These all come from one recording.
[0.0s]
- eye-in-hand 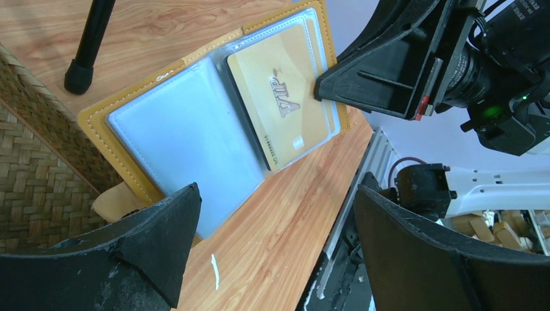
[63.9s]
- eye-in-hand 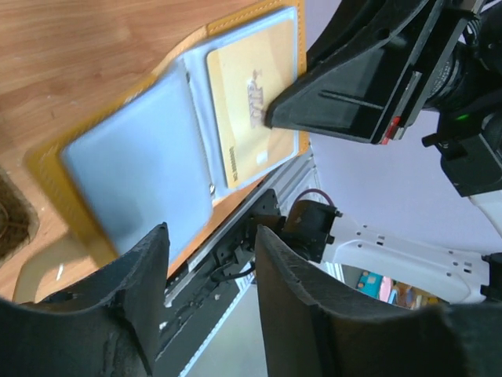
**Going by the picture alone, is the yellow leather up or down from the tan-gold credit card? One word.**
down

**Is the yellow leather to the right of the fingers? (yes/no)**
No.

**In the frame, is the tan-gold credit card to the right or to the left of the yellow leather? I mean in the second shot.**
right

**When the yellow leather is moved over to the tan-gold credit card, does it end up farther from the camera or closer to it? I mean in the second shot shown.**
farther

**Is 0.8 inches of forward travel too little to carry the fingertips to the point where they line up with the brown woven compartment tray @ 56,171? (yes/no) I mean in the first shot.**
Yes.

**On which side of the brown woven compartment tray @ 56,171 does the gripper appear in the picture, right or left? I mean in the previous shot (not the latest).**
right

